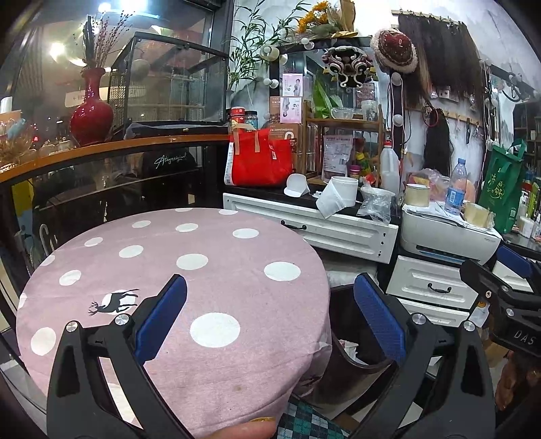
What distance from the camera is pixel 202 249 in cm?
47.4

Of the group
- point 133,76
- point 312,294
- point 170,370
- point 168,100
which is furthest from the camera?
point 168,100

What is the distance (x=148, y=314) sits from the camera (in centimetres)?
7.1

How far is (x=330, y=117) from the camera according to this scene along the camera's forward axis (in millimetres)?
831

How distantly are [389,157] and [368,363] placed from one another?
2.551 feet

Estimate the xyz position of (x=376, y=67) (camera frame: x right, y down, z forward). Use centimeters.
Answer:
(56.2, -80.9, 78.7)

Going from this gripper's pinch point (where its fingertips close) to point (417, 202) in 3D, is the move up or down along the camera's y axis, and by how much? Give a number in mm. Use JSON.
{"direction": "up", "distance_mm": 92}

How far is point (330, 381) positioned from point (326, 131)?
1051mm

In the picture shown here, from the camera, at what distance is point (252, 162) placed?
2.946 feet

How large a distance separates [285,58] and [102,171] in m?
1.379

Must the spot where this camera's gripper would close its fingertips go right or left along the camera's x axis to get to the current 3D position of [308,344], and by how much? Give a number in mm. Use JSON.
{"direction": "right", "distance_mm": 49}

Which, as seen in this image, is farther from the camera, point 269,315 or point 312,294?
point 312,294

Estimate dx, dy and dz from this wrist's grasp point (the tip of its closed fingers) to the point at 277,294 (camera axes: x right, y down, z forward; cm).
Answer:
(1.0, 9.3, 20.2)

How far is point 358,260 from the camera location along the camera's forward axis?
2.762 feet

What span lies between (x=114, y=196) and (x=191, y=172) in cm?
61.7

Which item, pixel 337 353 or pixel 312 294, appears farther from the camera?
pixel 337 353

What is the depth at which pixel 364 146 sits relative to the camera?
3.010 feet

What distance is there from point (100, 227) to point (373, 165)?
1.176m

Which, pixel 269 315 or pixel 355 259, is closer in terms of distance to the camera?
pixel 269 315

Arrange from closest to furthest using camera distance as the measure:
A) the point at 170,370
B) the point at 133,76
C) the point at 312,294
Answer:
the point at 170,370
the point at 312,294
the point at 133,76

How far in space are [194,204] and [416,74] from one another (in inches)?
68.82

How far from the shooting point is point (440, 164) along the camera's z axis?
2.296ft

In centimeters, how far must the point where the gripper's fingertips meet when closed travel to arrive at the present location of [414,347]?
9.6

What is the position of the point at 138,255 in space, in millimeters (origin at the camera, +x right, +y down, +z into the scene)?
(-321, 90, 423)

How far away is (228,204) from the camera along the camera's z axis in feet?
3.245

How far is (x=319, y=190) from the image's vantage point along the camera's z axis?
870 millimetres

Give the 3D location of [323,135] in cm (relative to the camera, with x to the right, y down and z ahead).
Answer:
(27.2, -43.8, 100.7)
